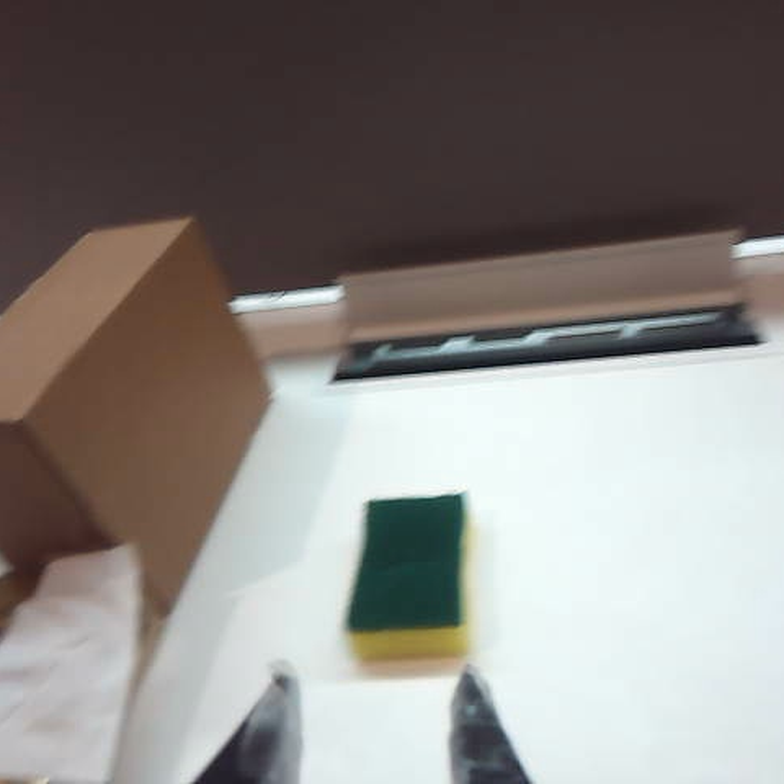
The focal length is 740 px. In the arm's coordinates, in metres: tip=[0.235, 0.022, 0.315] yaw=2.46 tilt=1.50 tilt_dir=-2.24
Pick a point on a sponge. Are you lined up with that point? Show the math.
Sponge: at (405, 613)
Where the gripper would land, going straight down: below the image
Offset right in the image: about -0.065 m
Offset up in the image: about 0.215 m
Image right, in the arm's axes = (cos(yaw), sin(yaw)) = (cos(2.46), sin(2.46)) = (-0.777, 0.630)
Image up, in the arm's axes = (-sin(yaw), cos(yaw)) = (-0.630, -0.777)
Move = offset right * image right + offset up * image up = -0.065 * (-0.777, 0.630) + 0.215 * (-0.630, -0.777) = (-0.085, -0.208) m
Target = tip + move = (0.235, 0.022) + (-0.085, -0.208) = (0.150, -0.186) m
Length of the move = sqrt((-0.085)^2 + (-0.208)^2) = 0.225 m
Lined up (within 0.02 m)? 0.225 >= 0.02, so no
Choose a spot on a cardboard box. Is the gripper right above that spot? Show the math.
Cardboard box: at (90, 425)
Where the gripper would land, going straight down: below the image
Offset right in the image: about -0.231 m
Offset up in the image: about 0.276 m
Image right, in the arm's axes = (cos(yaw), sin(yaw)) = (cos(2.46), sin(2.46)) = (-0.777, 0.630)
Image up, in the arm's axes = (-sin(yaw), cos(yaw)) = (-0.630, -0.777)
Move = offset right * image right + offset up * image up = -0.231 * (-0.777, 0.630) + 0.276 * (-0.630, -0.777) = (0.006, -0.360) m
Target = tip + move = (0.235, 0.022) + (0.006, -0.360) = (0.241, -0.338) m
Length of the move = sqrt(0.006^2 + (-0.360)^2) = 0.360 m
Lined up (within 0.02 m)? 0.360 >= 0.02, so no
